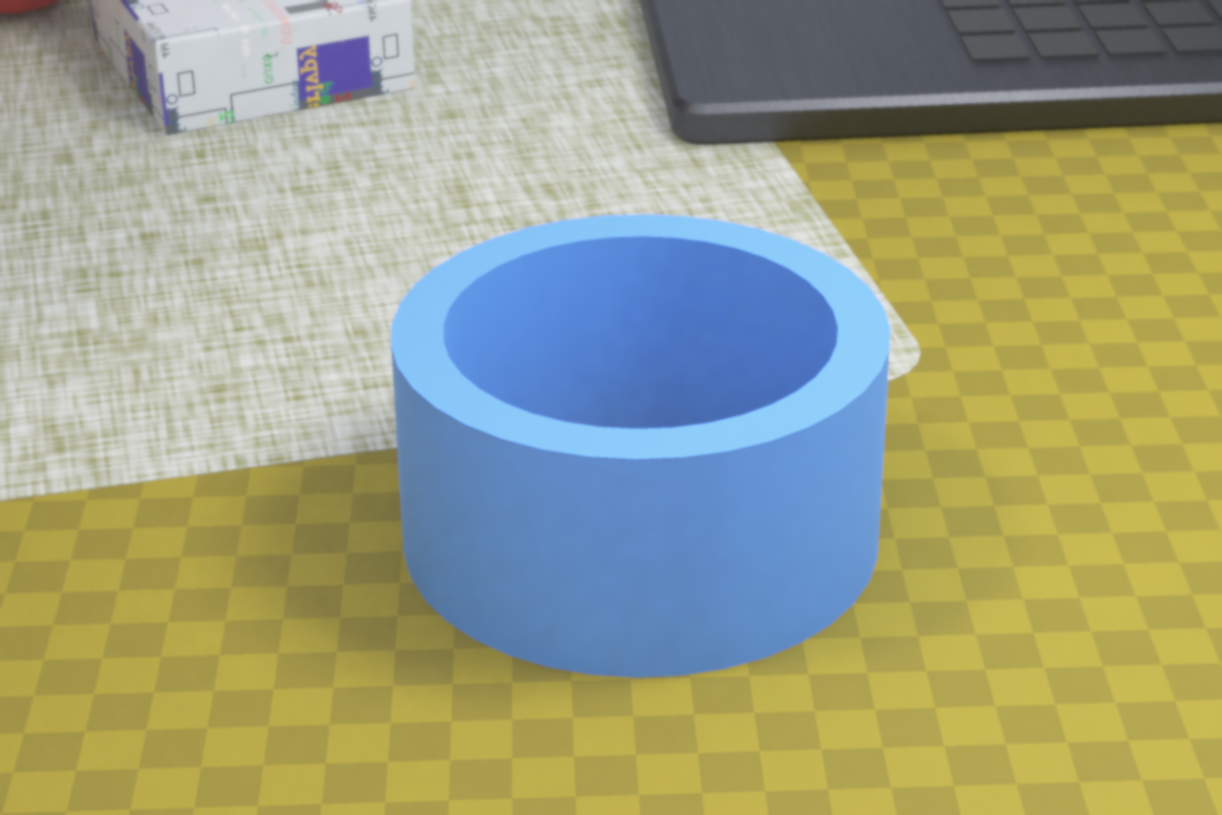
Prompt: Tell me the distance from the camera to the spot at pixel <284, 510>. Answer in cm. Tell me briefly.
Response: Roughly 50.8 centimetres from the viewpoint.

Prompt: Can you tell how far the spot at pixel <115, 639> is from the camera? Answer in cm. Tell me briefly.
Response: Roughly 46.9 centimetres from the viewpoint.

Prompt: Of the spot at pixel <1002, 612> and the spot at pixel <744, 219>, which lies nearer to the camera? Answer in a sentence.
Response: It's the spot at pixel <1002, 612>.

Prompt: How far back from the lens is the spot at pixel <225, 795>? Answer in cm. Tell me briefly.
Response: Estimated at 43.0 centimetres.

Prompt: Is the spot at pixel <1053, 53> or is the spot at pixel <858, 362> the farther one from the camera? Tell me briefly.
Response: Farther: the spot at pixel <1053, 53>

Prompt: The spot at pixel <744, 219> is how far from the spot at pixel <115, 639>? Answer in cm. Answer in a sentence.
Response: The distance is about 21.7 centimetres.

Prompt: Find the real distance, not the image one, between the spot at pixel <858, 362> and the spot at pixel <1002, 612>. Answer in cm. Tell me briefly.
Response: Around 5.8 centimetres.

